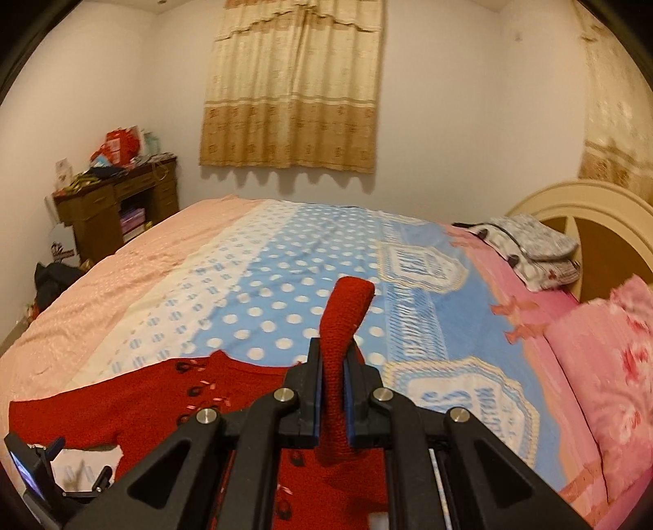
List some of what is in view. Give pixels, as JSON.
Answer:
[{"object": "lifted sleeve", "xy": [341, 334]}]

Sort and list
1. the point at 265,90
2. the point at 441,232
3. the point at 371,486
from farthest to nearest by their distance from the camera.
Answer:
1. the point at 265,90
2. the point at 441,232
3. the point at 371,486

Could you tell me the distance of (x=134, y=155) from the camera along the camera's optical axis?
58.34 inches

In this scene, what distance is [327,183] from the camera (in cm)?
181.0

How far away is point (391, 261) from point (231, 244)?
50.0cm

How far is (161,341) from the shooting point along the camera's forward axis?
1.302 ft

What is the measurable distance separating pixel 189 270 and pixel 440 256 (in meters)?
0.796

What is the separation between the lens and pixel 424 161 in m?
1.604

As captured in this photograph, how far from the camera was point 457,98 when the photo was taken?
51.01 inches

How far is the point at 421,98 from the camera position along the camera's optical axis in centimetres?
136.3

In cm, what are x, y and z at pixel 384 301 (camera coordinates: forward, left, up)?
(57.0, -12.6, -4.9)

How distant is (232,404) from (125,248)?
2.487ft

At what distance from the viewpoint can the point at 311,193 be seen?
186.4 centimetres

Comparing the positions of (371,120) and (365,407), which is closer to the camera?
(365,407)

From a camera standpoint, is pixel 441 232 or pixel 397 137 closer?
pixel 441 232

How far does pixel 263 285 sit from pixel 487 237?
1014mm

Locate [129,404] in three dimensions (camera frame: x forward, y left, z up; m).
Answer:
(0.266, 0.315, -0.195)

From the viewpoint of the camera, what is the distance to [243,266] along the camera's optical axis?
64.5cm
